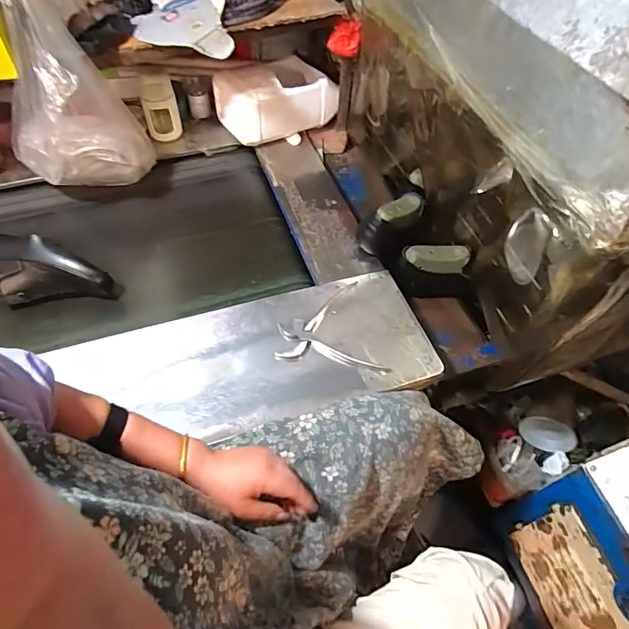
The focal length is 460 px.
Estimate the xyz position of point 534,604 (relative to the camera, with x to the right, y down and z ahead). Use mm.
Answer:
(490, 646, 1062)

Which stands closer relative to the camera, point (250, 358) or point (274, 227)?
point (250, 358)

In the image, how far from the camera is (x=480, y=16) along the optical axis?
1.979ft

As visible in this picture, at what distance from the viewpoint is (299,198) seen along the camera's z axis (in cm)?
97.6

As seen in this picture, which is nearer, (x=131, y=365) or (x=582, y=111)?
(x=582, y=111)

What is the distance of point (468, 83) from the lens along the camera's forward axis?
666 mm

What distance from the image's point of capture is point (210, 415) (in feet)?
2.24

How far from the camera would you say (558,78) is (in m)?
0.52

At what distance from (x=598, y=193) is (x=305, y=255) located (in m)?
0.48

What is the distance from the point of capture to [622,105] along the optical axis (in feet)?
1.49

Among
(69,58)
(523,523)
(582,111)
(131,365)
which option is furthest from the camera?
(523,523)

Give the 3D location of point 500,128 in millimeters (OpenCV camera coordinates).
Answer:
(261, -261, 640)

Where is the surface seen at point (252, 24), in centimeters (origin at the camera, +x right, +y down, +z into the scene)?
(-11.6, -53.9, 84.0)

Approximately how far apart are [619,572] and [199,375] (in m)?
0.73

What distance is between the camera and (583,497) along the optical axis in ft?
2.63

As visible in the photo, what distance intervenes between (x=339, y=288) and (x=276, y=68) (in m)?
0.67

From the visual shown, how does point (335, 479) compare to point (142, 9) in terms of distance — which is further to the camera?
point (142, 9)

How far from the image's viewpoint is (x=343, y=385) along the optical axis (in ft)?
2.38

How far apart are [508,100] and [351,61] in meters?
0.54

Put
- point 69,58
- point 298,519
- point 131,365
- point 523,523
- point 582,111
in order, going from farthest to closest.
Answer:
point 523,523 → point 69,58 → point 131,365 → point 298,519 → point 582,111

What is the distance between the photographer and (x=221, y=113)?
109.9cm

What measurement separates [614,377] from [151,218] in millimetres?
1191

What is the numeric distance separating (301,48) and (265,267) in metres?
0.62
